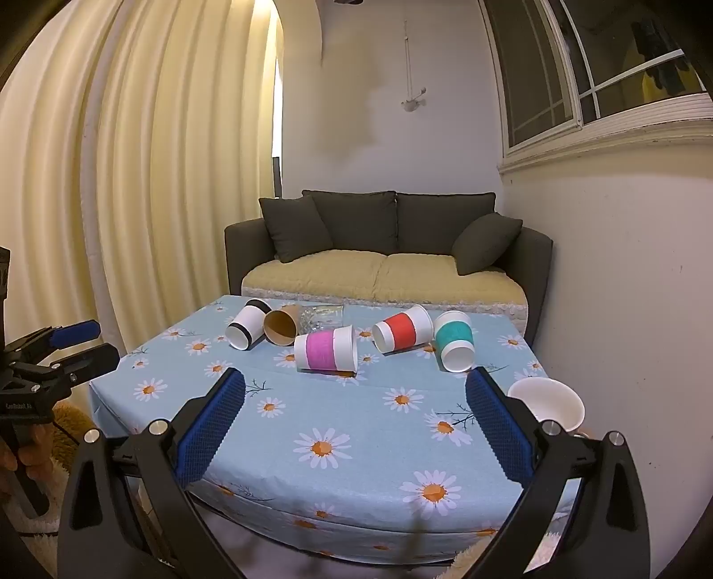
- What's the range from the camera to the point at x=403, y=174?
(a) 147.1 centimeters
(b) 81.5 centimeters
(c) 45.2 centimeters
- a
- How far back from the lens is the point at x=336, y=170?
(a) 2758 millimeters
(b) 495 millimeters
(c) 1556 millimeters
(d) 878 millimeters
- c
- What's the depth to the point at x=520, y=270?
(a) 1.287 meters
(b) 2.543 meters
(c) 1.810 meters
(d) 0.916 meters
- d
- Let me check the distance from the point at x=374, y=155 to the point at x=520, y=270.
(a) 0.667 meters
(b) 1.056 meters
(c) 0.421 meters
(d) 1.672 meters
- b
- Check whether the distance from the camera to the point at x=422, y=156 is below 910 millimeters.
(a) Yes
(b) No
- b
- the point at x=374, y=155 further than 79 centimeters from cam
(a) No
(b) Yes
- b
